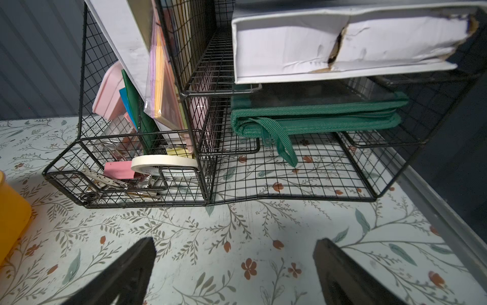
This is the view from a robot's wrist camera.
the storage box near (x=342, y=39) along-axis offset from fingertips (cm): 8.4
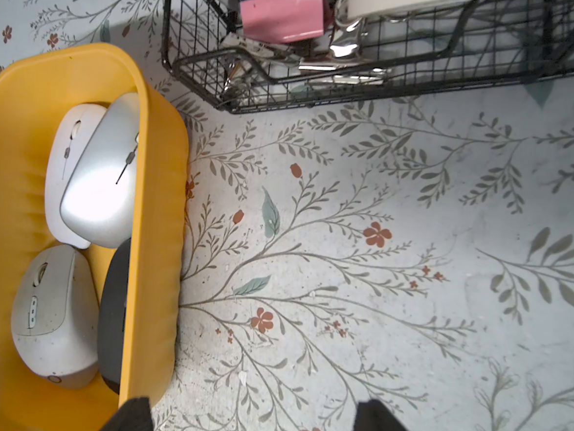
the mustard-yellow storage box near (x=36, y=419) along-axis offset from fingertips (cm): 10.0
